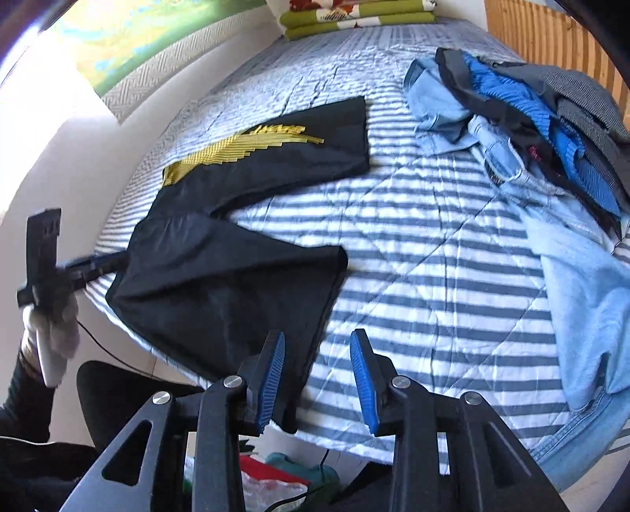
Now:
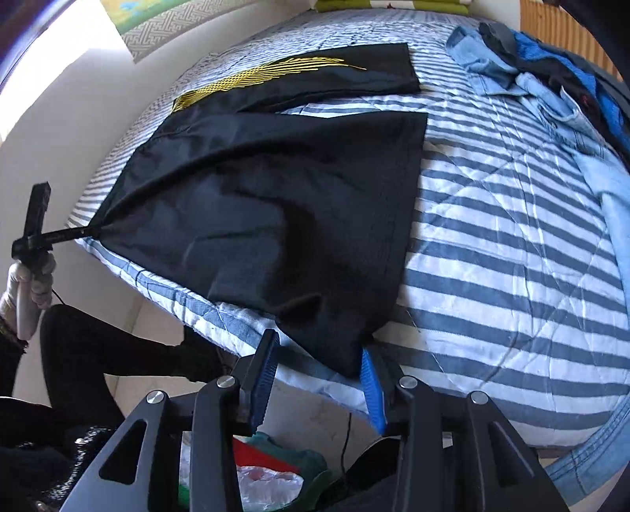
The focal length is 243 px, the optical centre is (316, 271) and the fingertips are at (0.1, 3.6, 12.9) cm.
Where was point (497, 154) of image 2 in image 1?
[429, 238]
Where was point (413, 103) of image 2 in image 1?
[361, 188]
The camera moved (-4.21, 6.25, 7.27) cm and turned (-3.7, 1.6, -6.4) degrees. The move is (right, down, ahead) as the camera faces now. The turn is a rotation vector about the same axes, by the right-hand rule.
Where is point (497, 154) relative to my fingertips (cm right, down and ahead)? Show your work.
Same point in image 1: (429, 238)
Lens distortion: too large to triangulate
Estimated depth ~ 13.8 cm
Right of the camera ~ 14.7 cm
Down from the camera ~ -9.5 cm
Offset = (right, down, depth) - fingertips = (14.7, -9.5, 13.8) - (0.1, 3.6, 12.9) = (14.6, -13.1, 0.9) cm
Between the fingers? no
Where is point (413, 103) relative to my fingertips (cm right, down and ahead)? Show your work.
Same point in image 1: (361, 188)
Lens distortion: too large to triangulate
Estimated depth ~ 18.6 cm
Right of the camera ~ 9.8 cm
Down from the camera ~ -16.9 cm
Offset = (right, down, depth) - fingertips = (9.8, -16.9, 18.6) - (0.1, 3.6, 12.9) = (9.7, -20.5, 5.7) cm
Between the fingers? no
